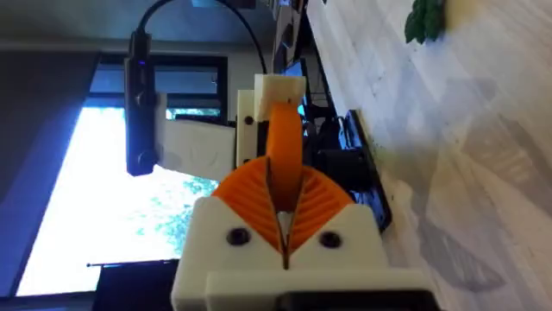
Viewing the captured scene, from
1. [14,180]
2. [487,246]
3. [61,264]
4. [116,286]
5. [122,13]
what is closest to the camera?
[487,246]

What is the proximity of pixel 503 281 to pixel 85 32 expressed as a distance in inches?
136.30

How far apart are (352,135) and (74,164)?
101.36 inches

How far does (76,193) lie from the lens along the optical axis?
7.601ft

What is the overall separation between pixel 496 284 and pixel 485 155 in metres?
0.101

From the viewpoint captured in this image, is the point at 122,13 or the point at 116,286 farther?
the point at 122,13

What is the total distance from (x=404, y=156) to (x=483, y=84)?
0.136 meters

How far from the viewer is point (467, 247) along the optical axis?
27.4cm

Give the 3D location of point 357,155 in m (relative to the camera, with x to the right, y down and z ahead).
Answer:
(0.115, 0.007, 0.468)

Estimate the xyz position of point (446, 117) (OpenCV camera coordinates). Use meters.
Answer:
(0.159, -0.032, 0.300)

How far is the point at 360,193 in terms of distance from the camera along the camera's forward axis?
0.478m

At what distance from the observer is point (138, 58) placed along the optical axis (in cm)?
32.5

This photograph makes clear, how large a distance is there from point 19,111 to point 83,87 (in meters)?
0.500

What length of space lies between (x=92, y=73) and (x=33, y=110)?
0.570 meters

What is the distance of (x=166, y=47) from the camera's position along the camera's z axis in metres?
3.024

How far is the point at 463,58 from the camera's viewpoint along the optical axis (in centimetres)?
27.7

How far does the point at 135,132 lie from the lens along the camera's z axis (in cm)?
33.3

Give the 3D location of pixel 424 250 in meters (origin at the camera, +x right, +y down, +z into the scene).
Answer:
(0.155, 0.106, 0.336)

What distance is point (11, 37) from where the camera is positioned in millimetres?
2858

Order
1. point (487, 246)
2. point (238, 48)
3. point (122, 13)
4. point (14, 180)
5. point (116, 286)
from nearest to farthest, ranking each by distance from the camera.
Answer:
point (487, 246)
point (116, 286)
point (14, 180)
point (122, 13)
point (238, 48)

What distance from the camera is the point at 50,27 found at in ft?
9.144

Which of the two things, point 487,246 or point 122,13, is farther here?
point 122,13

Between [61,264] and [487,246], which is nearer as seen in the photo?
[487,246]
